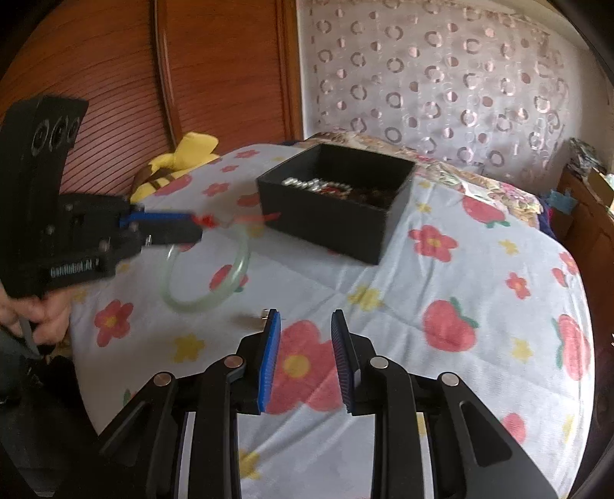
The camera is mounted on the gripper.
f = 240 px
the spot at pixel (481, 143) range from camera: 1.339 meters
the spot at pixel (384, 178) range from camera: 0.261 meters
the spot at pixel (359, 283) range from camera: 0.188 meters
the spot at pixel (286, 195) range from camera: 0.203 meters
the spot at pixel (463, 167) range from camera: 1.574 meters
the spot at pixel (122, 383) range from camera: 0.123 meters
